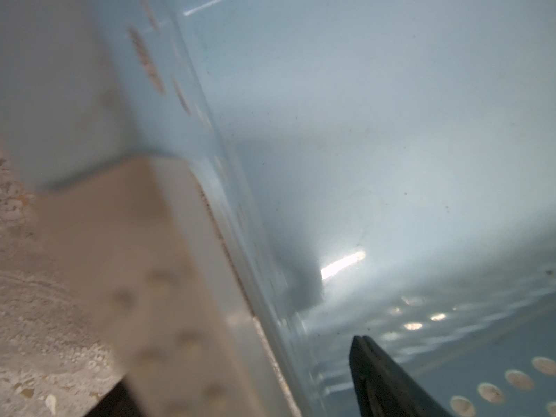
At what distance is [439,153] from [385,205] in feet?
0.106

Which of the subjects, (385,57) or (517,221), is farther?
(517,221)

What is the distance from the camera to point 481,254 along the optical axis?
122 mm

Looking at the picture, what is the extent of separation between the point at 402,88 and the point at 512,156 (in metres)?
0.064

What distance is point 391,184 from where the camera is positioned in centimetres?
11.0

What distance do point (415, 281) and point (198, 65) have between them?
0.438ft

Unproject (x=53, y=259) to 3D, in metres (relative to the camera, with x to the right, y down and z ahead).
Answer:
(-0.096, 0.020, 0.094)

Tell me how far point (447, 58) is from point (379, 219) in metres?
0.069

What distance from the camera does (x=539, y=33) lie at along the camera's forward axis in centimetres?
10.9

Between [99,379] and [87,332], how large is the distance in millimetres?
24

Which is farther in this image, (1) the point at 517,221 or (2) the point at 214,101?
(1) the point at 517,221

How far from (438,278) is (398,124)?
0.241 ft

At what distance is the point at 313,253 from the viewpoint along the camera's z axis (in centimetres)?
11.1

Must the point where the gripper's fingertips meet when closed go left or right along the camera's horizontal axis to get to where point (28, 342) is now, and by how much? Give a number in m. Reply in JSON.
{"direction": "left", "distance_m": 0.106}

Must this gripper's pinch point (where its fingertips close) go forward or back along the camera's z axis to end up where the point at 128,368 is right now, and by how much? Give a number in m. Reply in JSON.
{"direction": "back", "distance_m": 0.046}

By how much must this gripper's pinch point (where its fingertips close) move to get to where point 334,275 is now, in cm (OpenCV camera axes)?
(3.3, -2.1, 2.0)

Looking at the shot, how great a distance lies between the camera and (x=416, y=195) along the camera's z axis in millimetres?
113

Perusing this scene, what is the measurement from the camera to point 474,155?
0.373ft

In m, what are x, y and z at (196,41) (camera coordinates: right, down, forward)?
(-0.031, -0.058, 0.087)

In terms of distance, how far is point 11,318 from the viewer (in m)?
0.094

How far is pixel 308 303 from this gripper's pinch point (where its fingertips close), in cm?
3.0

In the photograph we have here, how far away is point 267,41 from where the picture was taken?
0.300 ft

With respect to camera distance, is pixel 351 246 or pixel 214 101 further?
pixel 351 246

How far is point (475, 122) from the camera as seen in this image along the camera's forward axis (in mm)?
111

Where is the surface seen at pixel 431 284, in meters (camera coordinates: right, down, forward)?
(0.076, 0.035, 0.120)
